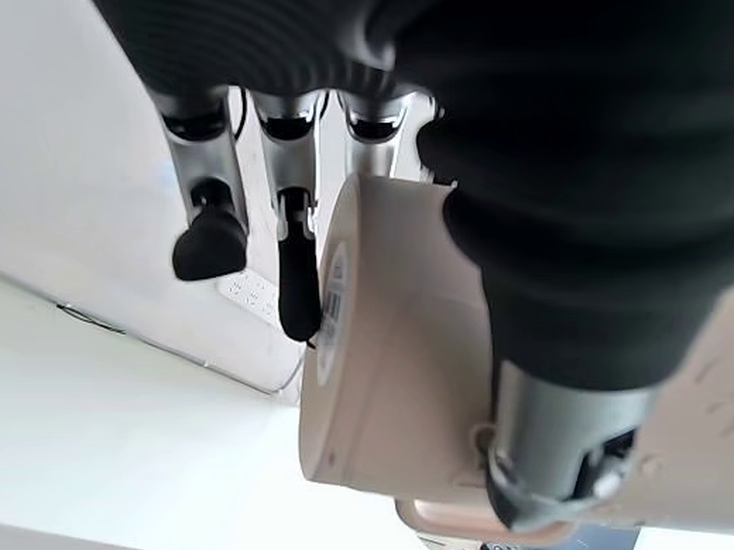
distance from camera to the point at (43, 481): 11.5 inches
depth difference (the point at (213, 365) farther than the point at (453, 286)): 28.8 inches
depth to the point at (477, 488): 3.6 inches
